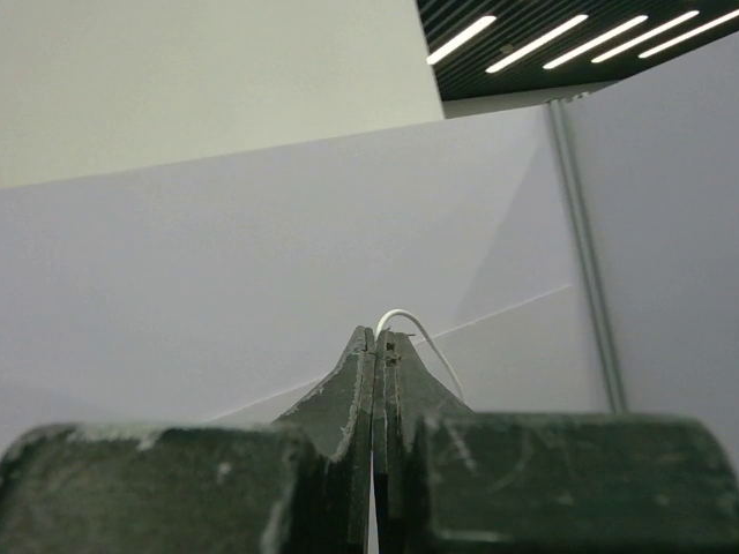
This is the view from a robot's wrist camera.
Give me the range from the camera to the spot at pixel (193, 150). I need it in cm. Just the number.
85.1

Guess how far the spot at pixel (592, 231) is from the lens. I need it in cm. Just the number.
99.9

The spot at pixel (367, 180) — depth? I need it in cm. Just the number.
80.9

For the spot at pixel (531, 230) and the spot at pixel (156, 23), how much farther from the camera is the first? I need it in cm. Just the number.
12.6

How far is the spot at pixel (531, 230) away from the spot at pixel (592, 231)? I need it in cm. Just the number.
14.9

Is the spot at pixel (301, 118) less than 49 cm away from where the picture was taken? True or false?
False

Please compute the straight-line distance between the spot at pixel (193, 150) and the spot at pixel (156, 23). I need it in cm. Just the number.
21.1

